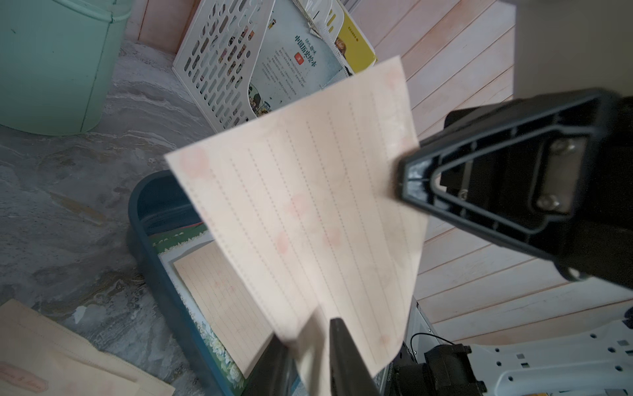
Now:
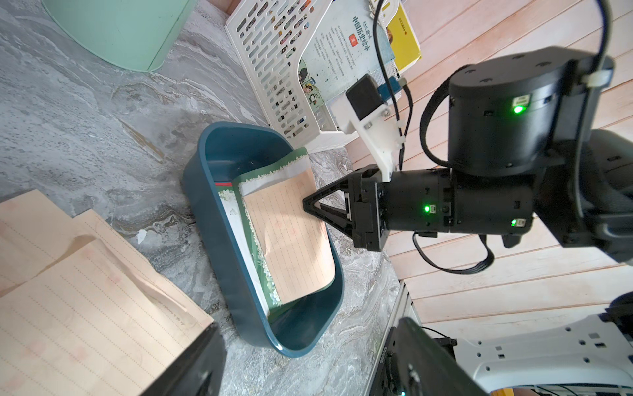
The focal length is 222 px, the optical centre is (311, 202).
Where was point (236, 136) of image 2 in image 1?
hidden
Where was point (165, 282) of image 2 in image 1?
[110, 361]
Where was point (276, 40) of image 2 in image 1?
[222, 72]
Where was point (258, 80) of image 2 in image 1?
[213, 114]
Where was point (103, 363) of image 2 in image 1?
out of view
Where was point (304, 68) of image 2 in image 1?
[256, 94]
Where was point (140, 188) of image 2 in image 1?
[77, 260]
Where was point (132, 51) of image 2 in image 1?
[54, 118]
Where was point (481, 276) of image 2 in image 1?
[480, 264]
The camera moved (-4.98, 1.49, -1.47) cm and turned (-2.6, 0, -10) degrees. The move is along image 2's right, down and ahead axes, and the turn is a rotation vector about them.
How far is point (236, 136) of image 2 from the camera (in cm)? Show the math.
Same point in image 1: hidden, so can't triangulate
Depth by eye ≈ 26.4 cm
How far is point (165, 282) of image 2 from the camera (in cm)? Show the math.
Same point in image 1: (110, 361)
Lens distortion: small, but non-square pixels can throw off triangulation
Depth by eye ≈ 20.2 cm
